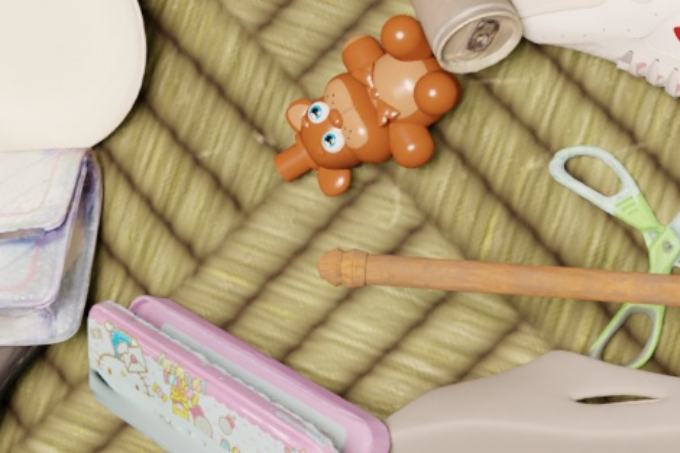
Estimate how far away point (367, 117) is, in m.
0.79
